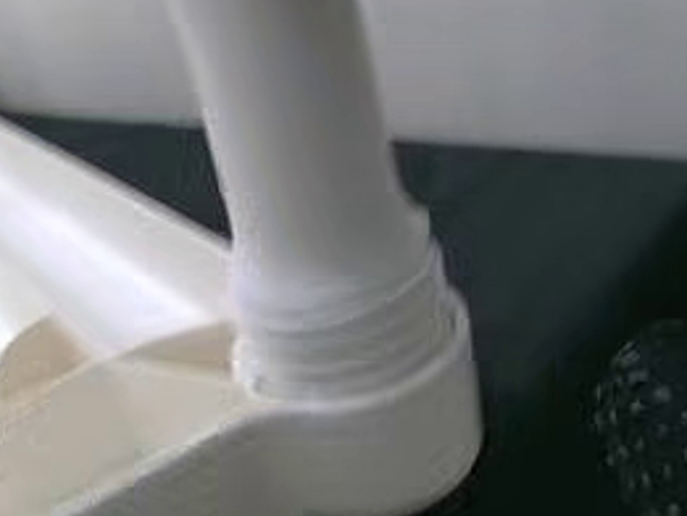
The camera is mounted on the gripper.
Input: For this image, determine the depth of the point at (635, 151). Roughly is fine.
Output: The point at (635, 151) sits about 44 centimeters away.
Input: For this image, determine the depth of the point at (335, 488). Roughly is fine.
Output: The point at (335, 488) sits about 23 centimeters away.
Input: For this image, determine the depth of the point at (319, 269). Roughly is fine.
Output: The point at (319, 269) sits about 23 centimeters away.
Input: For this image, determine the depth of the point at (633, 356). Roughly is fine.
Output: The point at (633, 356) sits about 10 centimeters away.
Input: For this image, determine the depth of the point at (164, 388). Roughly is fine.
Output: The point at (164, 388) sits about 25 centimeters away.
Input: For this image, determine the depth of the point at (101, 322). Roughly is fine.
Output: The point at (101, 322) sits about 32 centimeters away.
